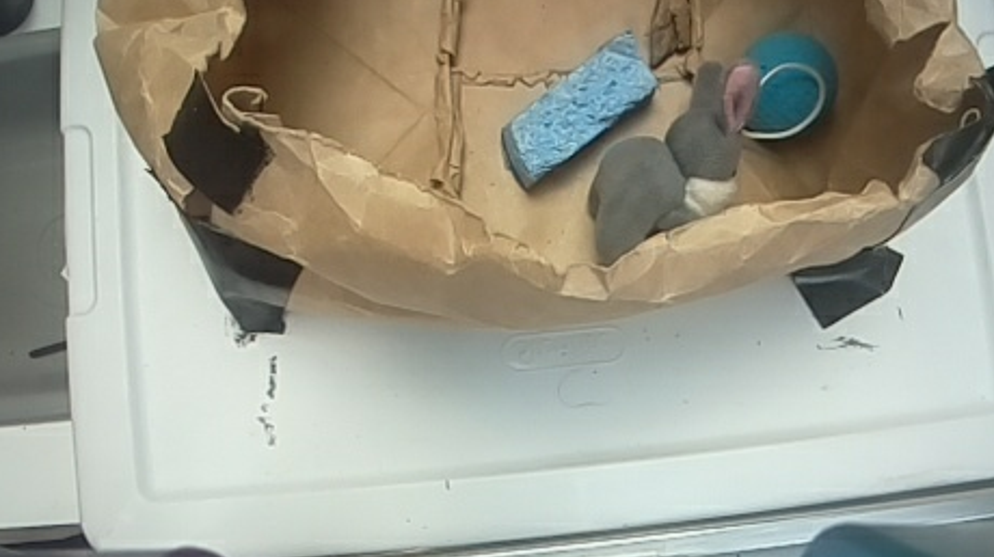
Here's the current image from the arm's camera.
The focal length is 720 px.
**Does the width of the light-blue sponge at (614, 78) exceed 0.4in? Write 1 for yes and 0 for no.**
1

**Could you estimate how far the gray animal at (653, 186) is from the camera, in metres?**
About 0.253m.

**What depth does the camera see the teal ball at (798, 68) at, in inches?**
I'd say 10.4in.

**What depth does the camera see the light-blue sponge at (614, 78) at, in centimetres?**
Roughly 28.8cm.

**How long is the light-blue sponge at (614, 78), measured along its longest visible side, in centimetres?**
I make the light-blue sponge at (614, 78) about 7.0cm.

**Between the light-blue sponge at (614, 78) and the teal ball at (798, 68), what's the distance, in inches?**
Looks like 2.8in.

